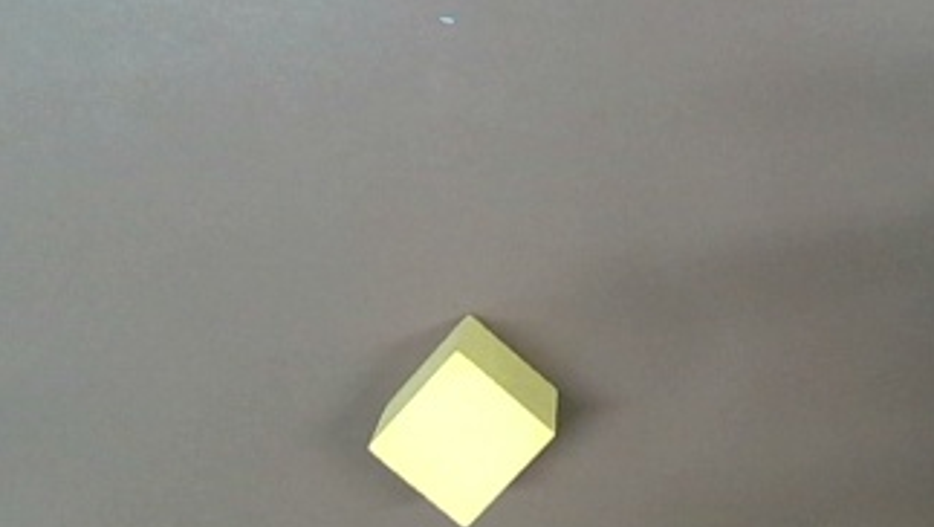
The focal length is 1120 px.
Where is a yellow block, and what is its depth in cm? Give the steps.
Location: (467, 424)
Opposite edges: (413, 485), (522, 362)
Apparent span = sqrt((522 - 413)**2 + (485 - 362)**2) = 164 px
True span ~ 7.7 cm
Depth = focal length * true span / apparent span = 1120 * 7.7 / 164 = 52.6 cm
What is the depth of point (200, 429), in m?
0.57
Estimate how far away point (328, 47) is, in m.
0.54
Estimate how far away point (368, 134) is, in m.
0.55
